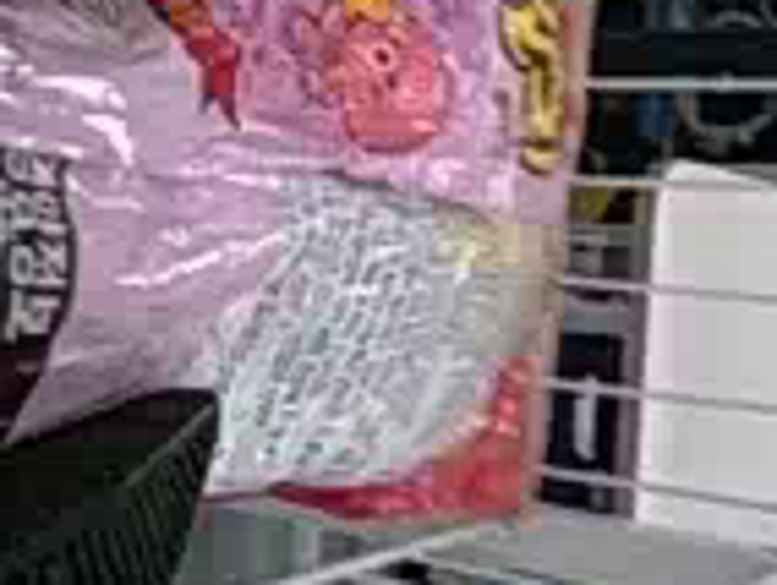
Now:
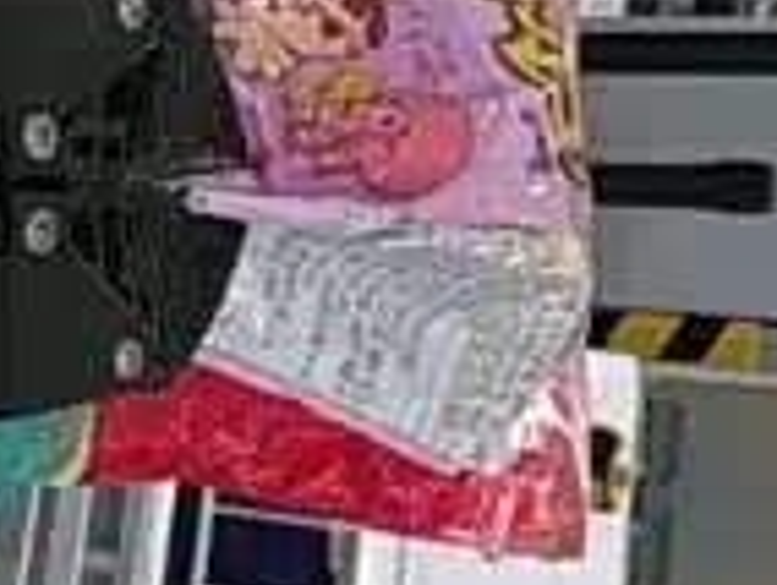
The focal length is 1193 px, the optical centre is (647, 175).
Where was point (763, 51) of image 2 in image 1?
out of view
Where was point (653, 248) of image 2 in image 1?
out of view
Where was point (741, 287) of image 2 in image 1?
out of view
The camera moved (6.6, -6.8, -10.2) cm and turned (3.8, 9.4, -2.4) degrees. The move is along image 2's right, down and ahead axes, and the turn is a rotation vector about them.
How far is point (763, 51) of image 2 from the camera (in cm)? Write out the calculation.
Same point in image 1: out of view, so can't triangulate
Depth ≈ 132.2 cm
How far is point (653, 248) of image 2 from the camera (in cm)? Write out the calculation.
Same point in image 1: out of view, so can't triangulate
Depth ≈ 206.5 cm
